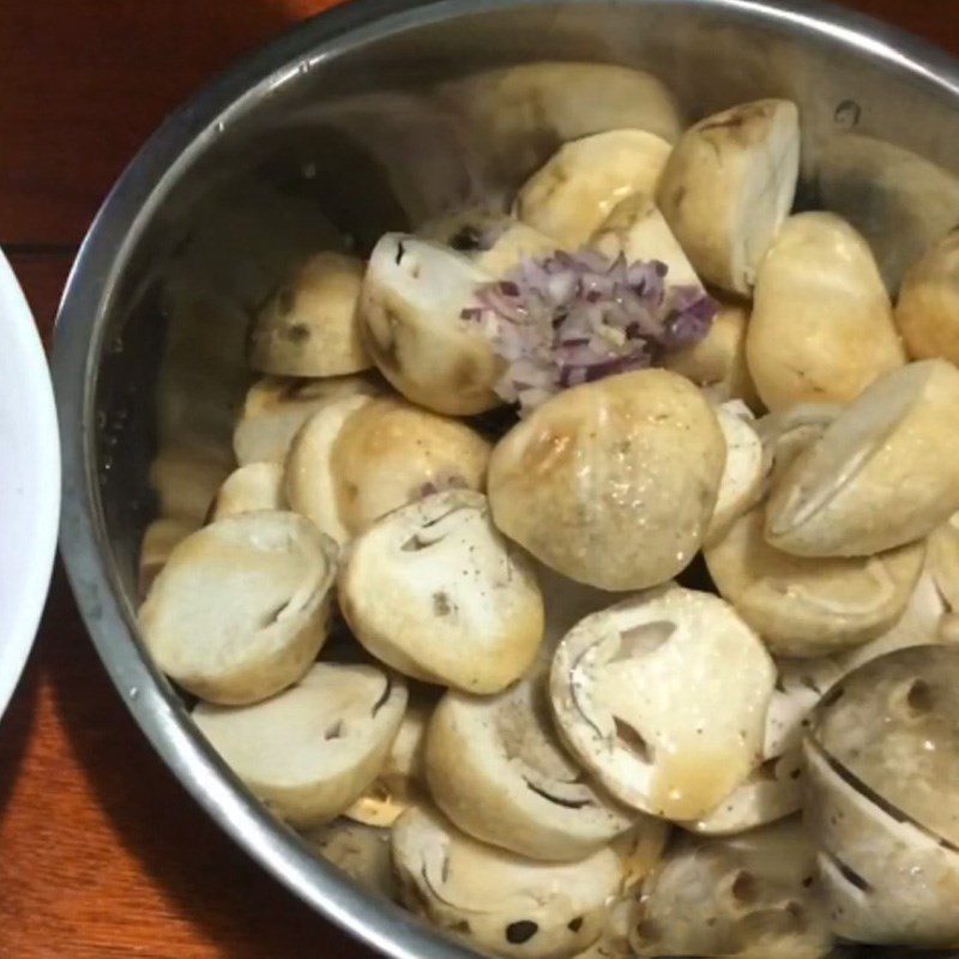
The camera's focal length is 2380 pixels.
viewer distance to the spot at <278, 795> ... 38.1 centimetres.
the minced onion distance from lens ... 41.6 centimetres.
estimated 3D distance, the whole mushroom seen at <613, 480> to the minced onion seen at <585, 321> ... 4.6 centimetres.
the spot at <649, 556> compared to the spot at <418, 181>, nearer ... The spot at <649, 556>.
